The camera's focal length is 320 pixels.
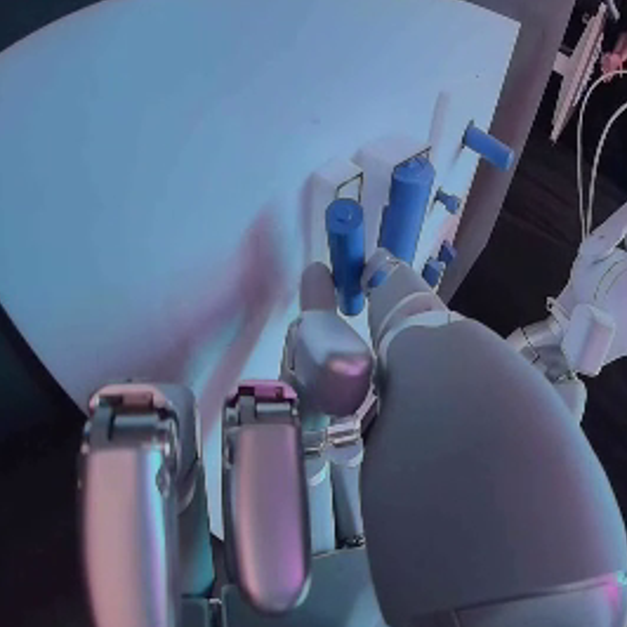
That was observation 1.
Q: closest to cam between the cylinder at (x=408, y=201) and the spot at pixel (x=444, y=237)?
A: The cylinder at (x=408, y=201) is nearer the lens.
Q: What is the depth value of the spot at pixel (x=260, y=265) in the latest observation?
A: The depth is 13.4 cm.
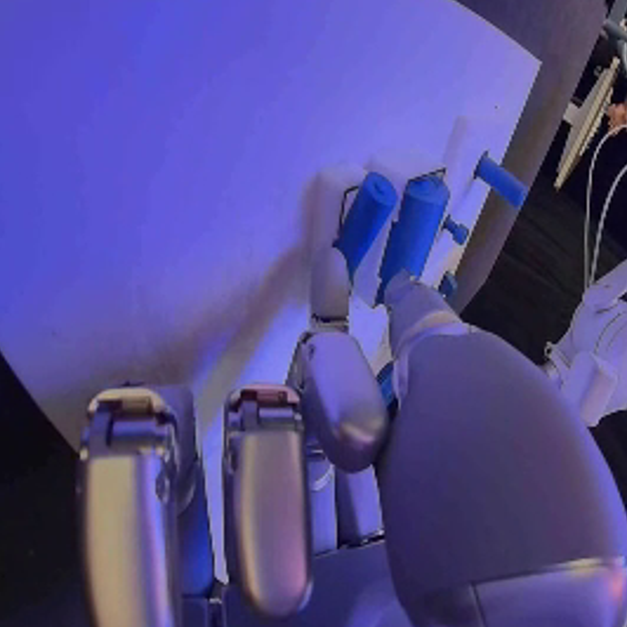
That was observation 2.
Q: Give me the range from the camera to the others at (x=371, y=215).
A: About 11.6 cm.
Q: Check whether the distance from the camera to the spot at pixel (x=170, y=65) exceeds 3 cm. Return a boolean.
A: true
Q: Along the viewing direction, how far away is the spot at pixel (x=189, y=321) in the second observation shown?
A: It's roughly 10.9 cm from the lens.
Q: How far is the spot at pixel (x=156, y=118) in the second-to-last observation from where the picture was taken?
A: I'd say 7.8 cm.
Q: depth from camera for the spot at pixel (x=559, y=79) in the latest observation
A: The spot at pixel (x=559, y=79) in the latest observation sits about 31.2 cm away.
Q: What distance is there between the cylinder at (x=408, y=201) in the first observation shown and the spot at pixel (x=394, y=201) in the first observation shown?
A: The distance is about 0.7 cm.
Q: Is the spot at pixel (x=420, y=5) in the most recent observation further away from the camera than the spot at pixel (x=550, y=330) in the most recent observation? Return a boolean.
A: false
